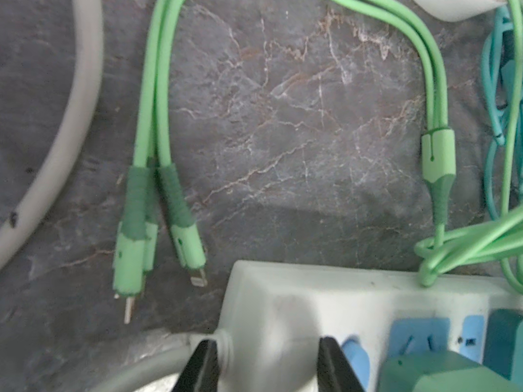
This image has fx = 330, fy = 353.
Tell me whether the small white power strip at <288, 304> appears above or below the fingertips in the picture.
Above.

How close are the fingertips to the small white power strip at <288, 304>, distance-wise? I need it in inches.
0.7 in.

